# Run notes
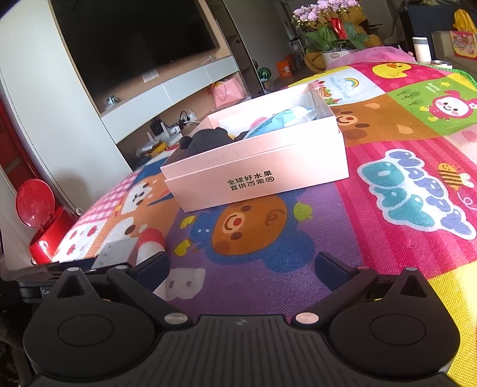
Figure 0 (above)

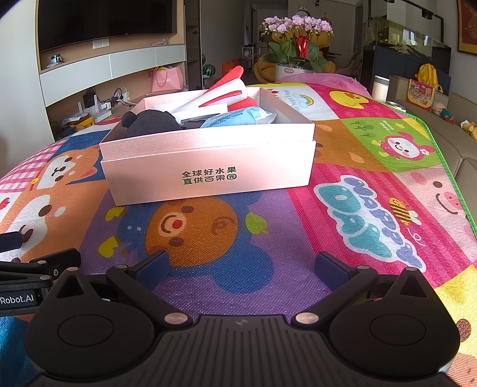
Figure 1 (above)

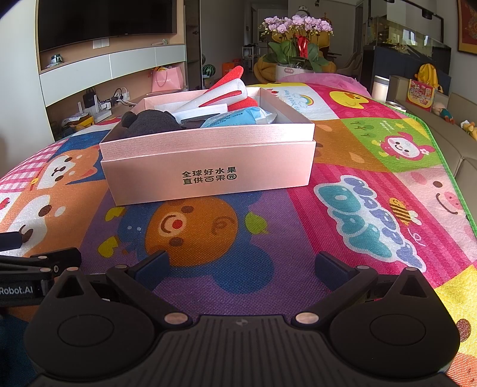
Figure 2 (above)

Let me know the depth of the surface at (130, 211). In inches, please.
7.5 inches
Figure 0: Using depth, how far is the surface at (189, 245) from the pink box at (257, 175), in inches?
3.9 inches
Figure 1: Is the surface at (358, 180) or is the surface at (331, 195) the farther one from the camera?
The surface at (358, 180)
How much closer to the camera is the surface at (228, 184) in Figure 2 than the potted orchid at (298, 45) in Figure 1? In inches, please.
29.4 inches
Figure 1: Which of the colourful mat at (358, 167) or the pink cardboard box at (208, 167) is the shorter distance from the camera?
The pink cardboard box
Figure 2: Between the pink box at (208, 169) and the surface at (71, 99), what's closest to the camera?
The pink box at (208, 169)
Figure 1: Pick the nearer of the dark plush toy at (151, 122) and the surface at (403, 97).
The dark plush toy at (151, 122)
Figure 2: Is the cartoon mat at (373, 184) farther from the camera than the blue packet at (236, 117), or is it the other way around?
The cartoon mat
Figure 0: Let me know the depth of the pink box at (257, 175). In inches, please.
8.6 inches
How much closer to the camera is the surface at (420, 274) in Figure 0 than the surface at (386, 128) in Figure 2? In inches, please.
12.7 inches
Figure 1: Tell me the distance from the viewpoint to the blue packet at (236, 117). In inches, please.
7.8 inches
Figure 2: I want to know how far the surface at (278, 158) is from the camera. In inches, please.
7.7 inches
